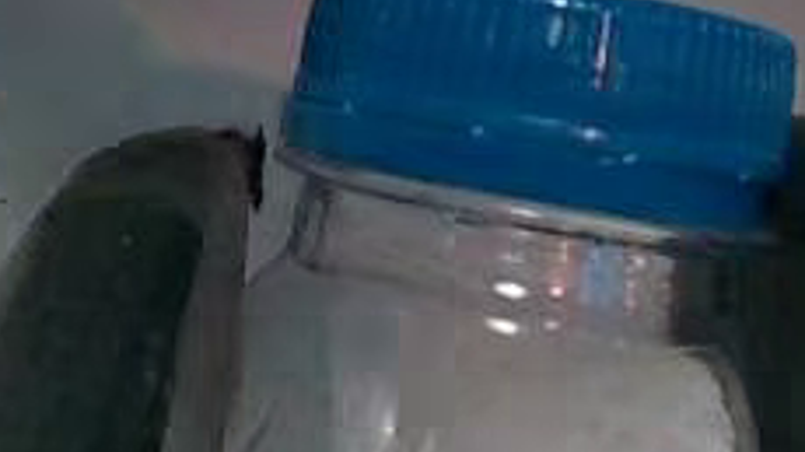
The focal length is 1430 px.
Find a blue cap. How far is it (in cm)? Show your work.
Location: (572, 96)
Edges: (304, 48), (789, 135)
Size in the image = sqrt((789 - 304)^2 + (135 - 48)^2) = 493 px
Physical size: about 3.1 cm
Distance = focal length * physical size / size in the image = 1430 * 3.1 / 493 = 9.0 cm
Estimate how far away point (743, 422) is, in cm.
8.9
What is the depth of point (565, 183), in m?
0.083
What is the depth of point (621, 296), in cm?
8.7
